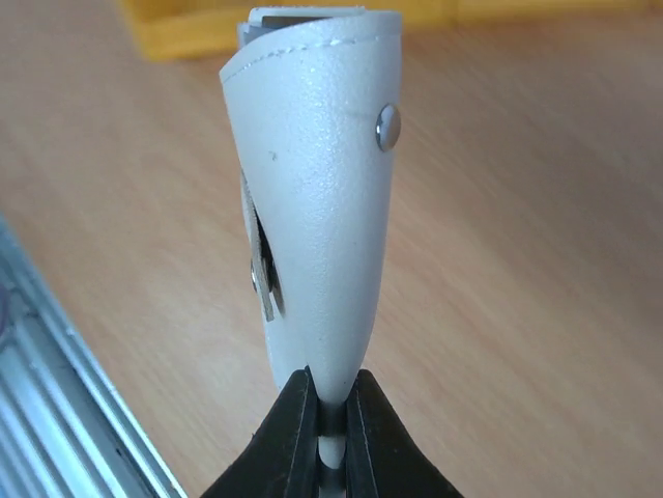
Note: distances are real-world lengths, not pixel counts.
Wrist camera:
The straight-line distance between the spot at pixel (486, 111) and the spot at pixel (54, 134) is 386 millimeters.
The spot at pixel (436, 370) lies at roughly 278 millimeters from the camera.
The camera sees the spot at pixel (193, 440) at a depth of 310 millimeters.
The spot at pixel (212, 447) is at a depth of 306 millimeters.
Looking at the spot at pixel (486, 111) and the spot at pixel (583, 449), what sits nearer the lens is the spot at pixel (583, 449).
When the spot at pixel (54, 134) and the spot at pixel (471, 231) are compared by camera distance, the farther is the spot at pixel (54, 134).
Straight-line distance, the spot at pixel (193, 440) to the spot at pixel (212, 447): 17 millimeters.
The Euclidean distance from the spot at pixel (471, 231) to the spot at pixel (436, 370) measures 99 millimeters.
